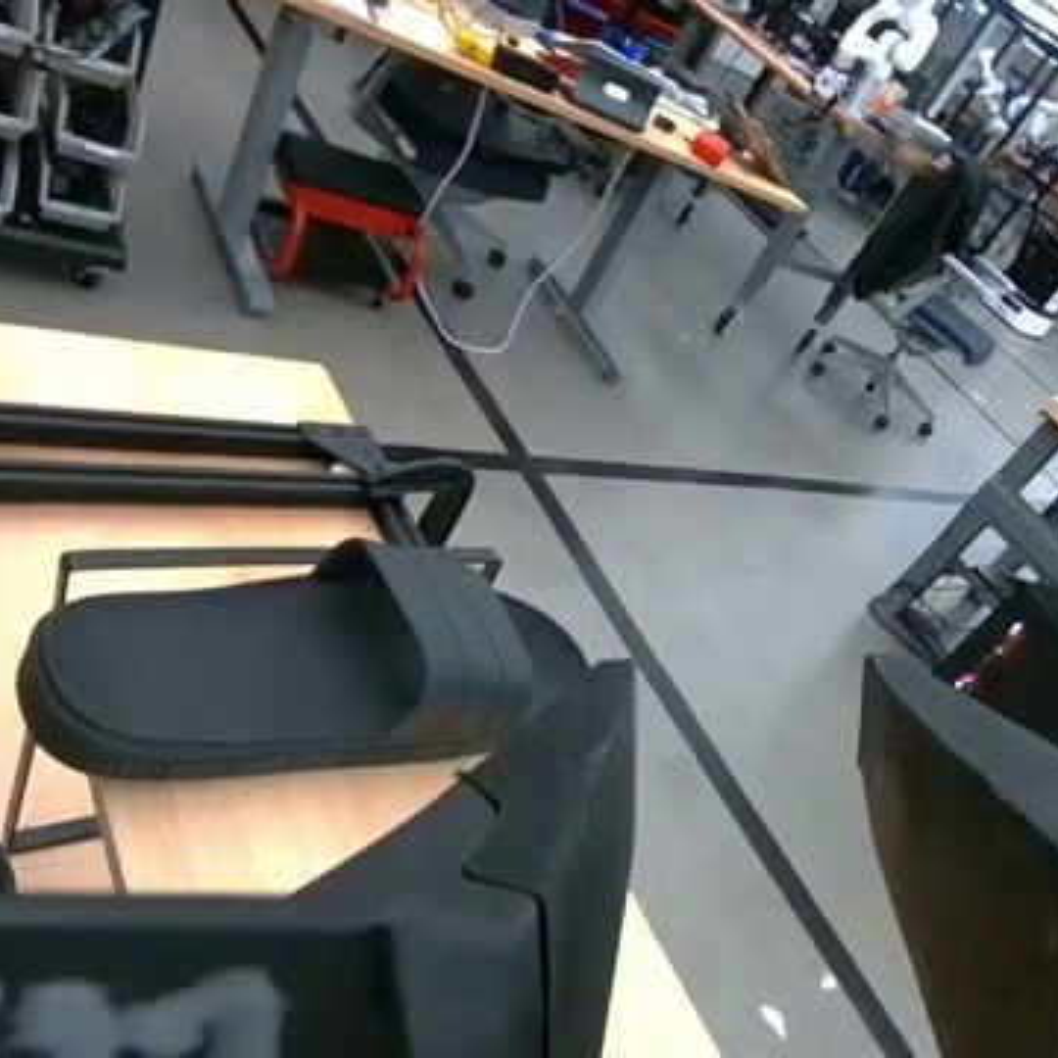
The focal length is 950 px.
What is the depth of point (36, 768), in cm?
47.2
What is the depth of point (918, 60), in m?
3.42
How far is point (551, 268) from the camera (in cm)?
334.7
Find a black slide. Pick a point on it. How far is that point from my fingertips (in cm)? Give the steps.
Where the fingertips would meet: pixel (745, 694), depth ≈ 10.9 cm
Black slide: pixel (371, 662), depth ≈ 40.1 cm
Ahead = object depth − fingertip depth = 40.1 − 10.9 = 29.2 cm
Right of the fingertips ≈ -12.9 cm
Down from the fingertips ≈ 3.7 cm
Total distance = √(ahead² + right² + down²) = √(29.2² + (-12.9)² + 3.7²) = 32.1 cm
